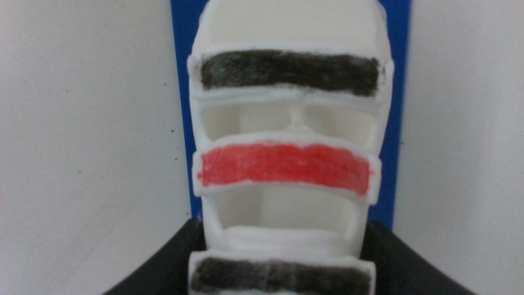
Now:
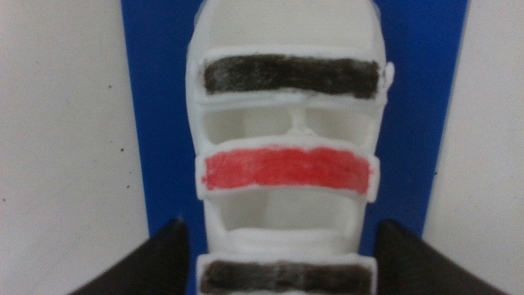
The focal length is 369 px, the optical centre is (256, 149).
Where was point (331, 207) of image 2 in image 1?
moved
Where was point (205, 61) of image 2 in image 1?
moved
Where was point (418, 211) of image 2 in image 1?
[391, 179]
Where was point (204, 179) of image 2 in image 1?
moved
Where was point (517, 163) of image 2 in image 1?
[461, 141]
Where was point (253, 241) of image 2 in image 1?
moved
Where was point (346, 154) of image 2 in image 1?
moved
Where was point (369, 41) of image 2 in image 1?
moved
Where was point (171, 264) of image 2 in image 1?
on the gripper
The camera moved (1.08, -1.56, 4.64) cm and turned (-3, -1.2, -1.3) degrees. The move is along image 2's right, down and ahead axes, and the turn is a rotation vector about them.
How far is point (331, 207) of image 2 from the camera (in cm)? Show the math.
In image 1: it moved, so can't triangulate
Depth by eye ≈ 8.6 cm
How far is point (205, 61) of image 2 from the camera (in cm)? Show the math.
In image 1: it moved, so can't triangulate
Depth by eye ≈ 8.3 cm
